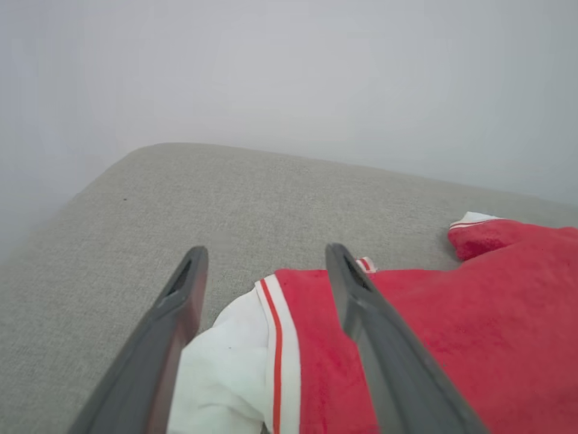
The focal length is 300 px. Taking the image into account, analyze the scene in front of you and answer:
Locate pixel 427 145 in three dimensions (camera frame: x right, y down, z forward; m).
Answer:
(0.261, -0.135, 0.575)

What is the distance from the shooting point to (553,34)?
448mm

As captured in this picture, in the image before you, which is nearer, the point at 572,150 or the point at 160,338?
the point at 160,338

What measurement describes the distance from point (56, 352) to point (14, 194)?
62.9cm

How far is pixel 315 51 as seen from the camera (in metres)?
0.488

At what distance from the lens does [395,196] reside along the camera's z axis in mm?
372

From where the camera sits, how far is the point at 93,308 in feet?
0.714

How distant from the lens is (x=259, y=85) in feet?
1.736

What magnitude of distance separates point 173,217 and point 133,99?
400 millimetres

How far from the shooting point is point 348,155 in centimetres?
59.7

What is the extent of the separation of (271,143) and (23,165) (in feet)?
1.840

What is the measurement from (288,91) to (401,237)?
35.3 cm

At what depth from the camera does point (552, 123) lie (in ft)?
1.741

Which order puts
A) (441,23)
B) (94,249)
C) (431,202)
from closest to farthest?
(94,249) < (431,202) < (441,23)

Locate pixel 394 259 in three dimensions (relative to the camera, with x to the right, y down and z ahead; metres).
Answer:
(0.096, 0.039, 0.281)

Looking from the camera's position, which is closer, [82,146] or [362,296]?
[362,296]

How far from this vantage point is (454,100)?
521 millimetres

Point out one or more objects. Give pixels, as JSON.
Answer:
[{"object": "garment", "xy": [486, 326]}]
